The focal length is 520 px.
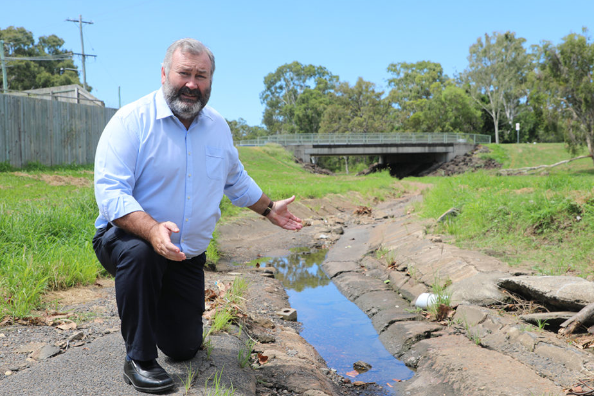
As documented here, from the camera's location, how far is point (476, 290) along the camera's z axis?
18.4 ft

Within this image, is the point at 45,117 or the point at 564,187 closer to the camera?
the point at 564,187

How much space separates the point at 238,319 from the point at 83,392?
1.74 meters

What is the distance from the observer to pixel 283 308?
5.97 m

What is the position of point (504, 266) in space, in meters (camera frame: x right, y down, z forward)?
(2.50, 0.82, 6.32)

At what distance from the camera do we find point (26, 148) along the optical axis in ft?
54.1

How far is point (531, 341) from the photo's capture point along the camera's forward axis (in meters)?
4.29

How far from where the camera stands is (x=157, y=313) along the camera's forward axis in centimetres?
305

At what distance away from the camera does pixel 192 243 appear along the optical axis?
3166 mm

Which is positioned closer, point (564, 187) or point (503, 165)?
point (564, 187)

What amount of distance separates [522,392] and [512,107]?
201 ft

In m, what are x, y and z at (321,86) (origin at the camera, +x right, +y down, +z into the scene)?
(3.46, -16.05, 75.27)

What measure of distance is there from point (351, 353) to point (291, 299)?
76.9 inches

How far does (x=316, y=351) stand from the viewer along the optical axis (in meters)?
4.99

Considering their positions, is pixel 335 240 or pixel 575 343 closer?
pixel 575 343

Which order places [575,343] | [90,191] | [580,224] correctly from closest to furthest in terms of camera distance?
[575,343] < [580,224] < [90,191]

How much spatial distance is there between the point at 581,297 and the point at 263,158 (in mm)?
32408

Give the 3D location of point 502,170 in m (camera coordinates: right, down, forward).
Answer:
(11.33, -1.51, 29.02)

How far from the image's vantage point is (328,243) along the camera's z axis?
11.1m

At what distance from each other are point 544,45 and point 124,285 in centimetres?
3063

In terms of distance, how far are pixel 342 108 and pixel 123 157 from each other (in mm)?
55172

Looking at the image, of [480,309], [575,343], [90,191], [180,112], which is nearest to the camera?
[180,112]

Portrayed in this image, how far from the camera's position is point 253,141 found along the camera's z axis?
156 feet
